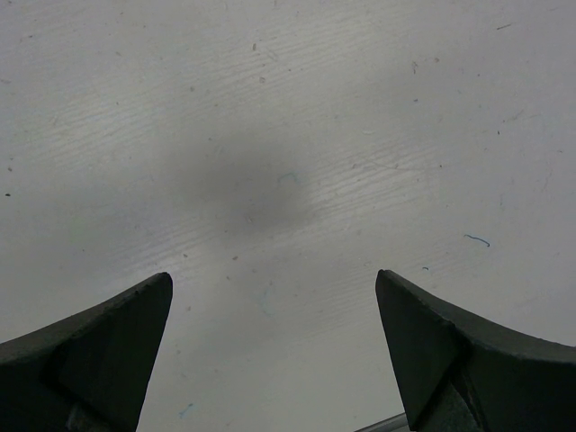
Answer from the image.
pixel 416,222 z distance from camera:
0.250 m.
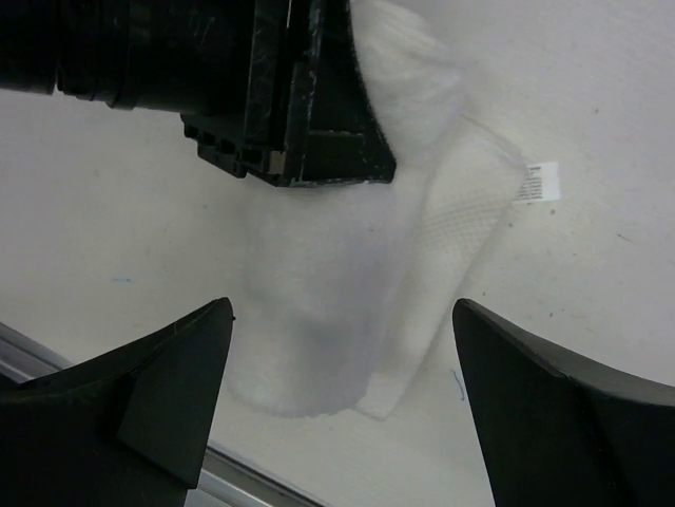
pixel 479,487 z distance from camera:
0.298 m.
